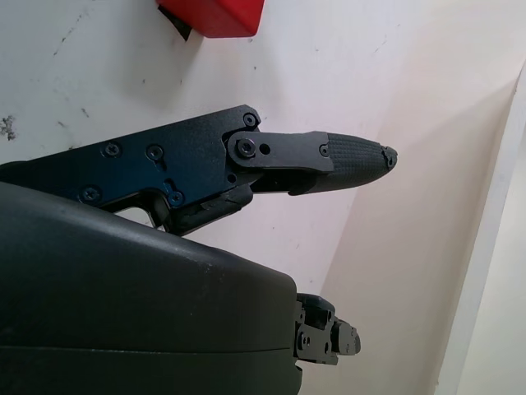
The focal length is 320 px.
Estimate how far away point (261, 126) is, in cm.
33.0
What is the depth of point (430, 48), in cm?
73.1
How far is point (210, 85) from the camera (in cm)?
25.5
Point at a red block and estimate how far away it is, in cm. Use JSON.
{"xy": [215, 16], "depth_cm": 19.9}
